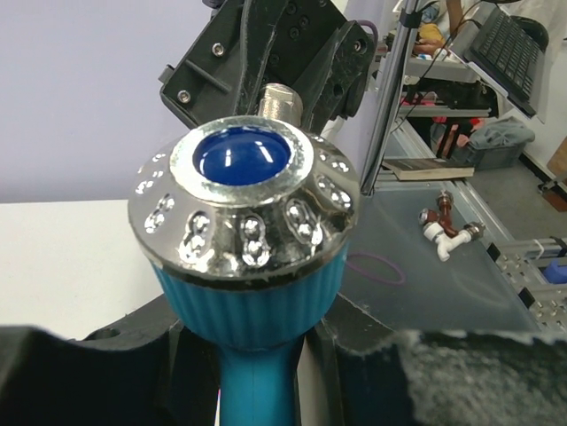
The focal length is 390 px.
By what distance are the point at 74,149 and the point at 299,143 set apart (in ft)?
2.94

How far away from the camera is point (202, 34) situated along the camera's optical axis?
0.637ft

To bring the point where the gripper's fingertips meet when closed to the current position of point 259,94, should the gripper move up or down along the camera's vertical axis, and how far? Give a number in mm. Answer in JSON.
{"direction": "up", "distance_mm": 69}

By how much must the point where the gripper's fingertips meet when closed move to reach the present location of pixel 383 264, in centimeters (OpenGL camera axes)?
(21.0, -8.7, -63.4)

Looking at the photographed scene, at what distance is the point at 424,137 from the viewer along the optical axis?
1648mm

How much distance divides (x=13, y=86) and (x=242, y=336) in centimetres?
87.2

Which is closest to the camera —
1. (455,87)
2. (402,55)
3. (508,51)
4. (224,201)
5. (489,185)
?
(224,201)

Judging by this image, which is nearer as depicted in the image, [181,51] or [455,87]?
[181,51]

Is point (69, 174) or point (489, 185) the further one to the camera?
point (489, 185)

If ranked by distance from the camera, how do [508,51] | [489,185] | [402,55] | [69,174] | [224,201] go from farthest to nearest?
[489,185] > [69,174] > [402,55] > [508,51] > [224,201]

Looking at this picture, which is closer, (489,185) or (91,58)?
(91,58)

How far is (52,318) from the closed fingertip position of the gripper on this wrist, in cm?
63.4

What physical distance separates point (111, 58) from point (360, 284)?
0.64m

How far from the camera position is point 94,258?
0.73m

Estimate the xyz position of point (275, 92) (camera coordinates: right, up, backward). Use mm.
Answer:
(-3, 52, -167)

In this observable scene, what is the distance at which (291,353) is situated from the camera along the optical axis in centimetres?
8.0

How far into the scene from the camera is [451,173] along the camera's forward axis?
1.03m

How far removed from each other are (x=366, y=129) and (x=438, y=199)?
245mm

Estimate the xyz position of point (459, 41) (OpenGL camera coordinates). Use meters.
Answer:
(0.291, 0.284, -0.642)

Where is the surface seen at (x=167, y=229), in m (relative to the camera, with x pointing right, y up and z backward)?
(-0.017, -0.002, -0.056)

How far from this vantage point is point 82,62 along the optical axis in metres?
0.71

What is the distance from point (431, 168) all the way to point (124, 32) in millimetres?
797

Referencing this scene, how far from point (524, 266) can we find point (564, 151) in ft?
7.00

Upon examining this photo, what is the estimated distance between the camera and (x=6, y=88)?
0.72m

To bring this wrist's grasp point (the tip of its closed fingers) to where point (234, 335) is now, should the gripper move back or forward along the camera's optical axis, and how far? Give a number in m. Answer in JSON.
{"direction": "back", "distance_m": 0.086}

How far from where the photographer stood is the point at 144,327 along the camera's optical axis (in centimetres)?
7.6

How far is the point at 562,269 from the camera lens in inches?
31.96
